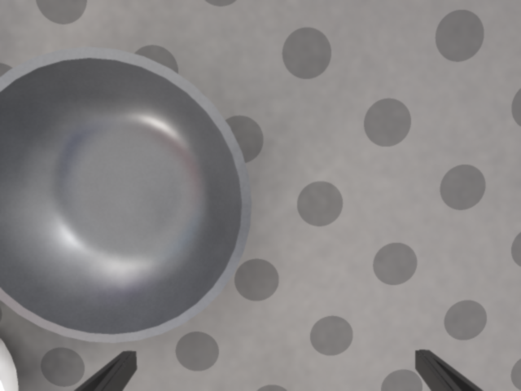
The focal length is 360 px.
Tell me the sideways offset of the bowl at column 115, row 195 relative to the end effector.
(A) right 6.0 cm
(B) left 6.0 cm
B

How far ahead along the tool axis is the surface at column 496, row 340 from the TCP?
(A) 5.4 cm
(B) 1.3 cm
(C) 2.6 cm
A

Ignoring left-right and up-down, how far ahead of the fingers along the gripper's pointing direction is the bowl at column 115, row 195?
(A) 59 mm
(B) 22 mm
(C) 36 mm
C

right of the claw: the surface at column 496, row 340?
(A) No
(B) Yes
B

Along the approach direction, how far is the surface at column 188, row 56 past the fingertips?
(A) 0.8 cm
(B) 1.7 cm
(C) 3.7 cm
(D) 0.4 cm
C

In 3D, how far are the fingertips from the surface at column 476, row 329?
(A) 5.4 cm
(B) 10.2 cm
B

